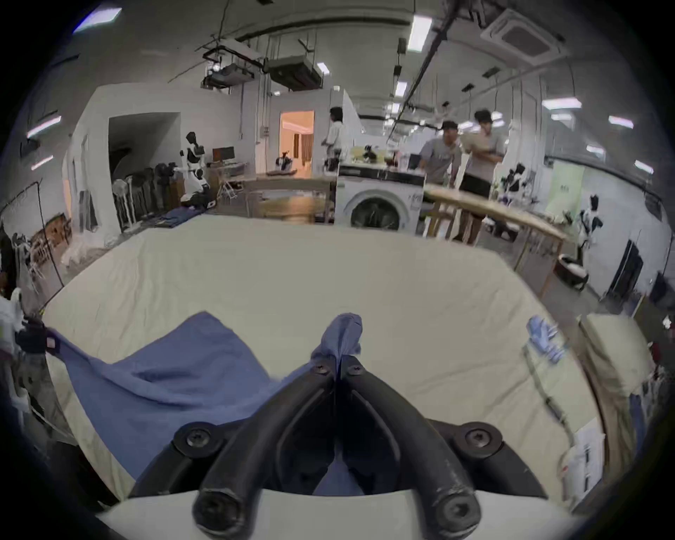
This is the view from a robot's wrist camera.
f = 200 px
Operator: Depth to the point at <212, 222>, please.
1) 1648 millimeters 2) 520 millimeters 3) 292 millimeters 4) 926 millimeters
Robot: 4
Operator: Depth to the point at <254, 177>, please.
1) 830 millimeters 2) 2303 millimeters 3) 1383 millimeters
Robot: 3
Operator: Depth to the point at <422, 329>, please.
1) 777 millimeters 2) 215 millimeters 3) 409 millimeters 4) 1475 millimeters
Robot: 3
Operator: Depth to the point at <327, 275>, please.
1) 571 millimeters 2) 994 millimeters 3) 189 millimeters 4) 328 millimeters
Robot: 1
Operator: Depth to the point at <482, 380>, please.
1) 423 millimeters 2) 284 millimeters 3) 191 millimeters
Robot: 2
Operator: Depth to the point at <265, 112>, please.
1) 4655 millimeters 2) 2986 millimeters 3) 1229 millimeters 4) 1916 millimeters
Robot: 1
